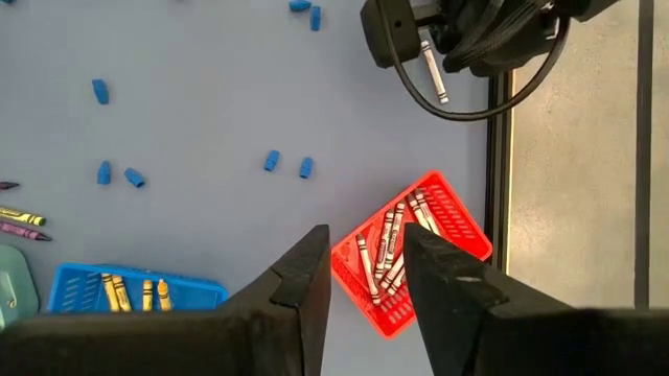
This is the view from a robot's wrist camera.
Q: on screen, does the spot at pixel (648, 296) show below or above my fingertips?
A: The spot at pixel (648, 296) appears below the fingertips in the image.
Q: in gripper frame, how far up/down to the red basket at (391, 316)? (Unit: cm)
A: The gripper's vertical error to the red basket at (391, 316), expressed in its own frame, is 21.0 centimeters down.
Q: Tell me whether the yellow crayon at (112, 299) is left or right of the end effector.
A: Looks like left.
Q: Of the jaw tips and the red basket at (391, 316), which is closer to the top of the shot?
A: The jaw tips are closer to the top edge than the red basket at (391, 316).
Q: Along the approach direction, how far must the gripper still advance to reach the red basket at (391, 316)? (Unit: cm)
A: 20.4 centimeters ahead.
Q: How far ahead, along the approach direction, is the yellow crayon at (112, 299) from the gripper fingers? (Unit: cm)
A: Close to 19.3 centimeters.
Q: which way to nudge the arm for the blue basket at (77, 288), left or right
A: Hmm, left.
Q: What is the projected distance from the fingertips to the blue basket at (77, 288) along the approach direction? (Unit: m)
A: The blue basket at (77, 288): 0.176 meters.
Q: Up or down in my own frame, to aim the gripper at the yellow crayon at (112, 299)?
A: It's down.
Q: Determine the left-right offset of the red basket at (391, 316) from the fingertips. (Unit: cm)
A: Roughly 5.2 centimeters to the right.
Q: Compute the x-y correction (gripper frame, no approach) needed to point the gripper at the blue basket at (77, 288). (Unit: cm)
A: Shift 25.9 centimeters to the left and 15.3 centimeters down.
